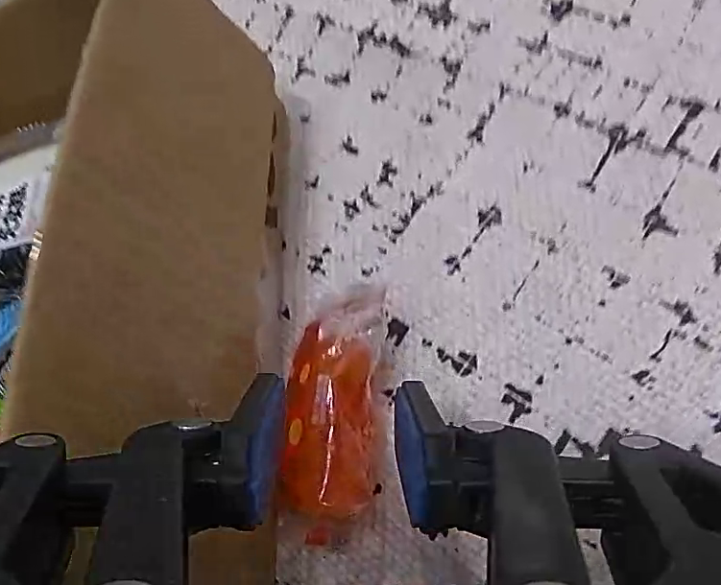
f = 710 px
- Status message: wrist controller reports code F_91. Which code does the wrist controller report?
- The wrist controller reports code F_91.
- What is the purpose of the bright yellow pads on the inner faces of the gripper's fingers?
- The pads are blue, not yellow.
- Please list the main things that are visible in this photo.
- Gripper fingers, orange packet, cardboard box, patterned surface
- The point at pixel (703, 70) or the orange snack packet at pixel (333, 425), which one's closer?
- The orange snack packet.
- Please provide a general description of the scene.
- A black gripper with blue inner pads is positioned around a shiny orange packet lying on a pale surface with a dark, broken-line pattern. To the left stands an open brown cardboard box with some items partly visible inside it.
